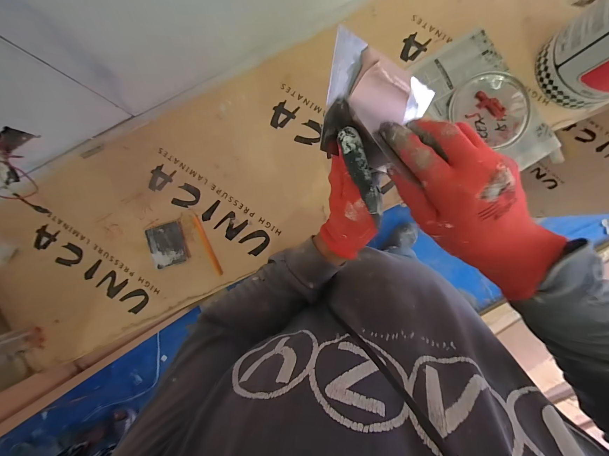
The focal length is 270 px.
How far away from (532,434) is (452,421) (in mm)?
52

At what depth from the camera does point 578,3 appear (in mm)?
526

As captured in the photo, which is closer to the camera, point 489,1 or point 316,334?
point 316,334

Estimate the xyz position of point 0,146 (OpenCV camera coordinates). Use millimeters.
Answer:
(-564, -152, 493)

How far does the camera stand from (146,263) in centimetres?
58.1

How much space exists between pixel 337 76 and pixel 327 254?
187mm

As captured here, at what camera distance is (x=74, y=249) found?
0.600m

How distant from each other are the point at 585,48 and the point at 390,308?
550 millimetres

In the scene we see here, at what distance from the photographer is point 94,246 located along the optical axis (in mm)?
596

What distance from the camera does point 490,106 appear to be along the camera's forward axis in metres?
0.530

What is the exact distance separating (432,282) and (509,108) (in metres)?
0.440

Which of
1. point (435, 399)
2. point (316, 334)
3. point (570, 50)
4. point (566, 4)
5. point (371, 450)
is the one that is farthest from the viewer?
point (566, 4)

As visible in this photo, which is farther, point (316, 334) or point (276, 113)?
point (276, 113)

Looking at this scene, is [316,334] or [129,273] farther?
[129,273]

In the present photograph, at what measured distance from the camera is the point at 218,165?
1.873ft

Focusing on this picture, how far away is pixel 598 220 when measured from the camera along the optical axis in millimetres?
1362

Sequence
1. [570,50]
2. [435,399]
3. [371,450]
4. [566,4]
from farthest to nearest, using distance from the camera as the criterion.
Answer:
[566,4], [570,50], [435,399], [371,450]

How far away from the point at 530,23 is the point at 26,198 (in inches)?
42.14

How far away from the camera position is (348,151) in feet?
0.812

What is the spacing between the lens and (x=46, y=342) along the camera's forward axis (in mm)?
597

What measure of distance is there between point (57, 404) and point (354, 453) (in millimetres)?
2012

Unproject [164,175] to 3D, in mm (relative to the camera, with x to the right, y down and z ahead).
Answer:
(-306, -117, 582)

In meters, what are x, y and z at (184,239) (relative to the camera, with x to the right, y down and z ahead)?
(-0.263, 0.024, 0.581)
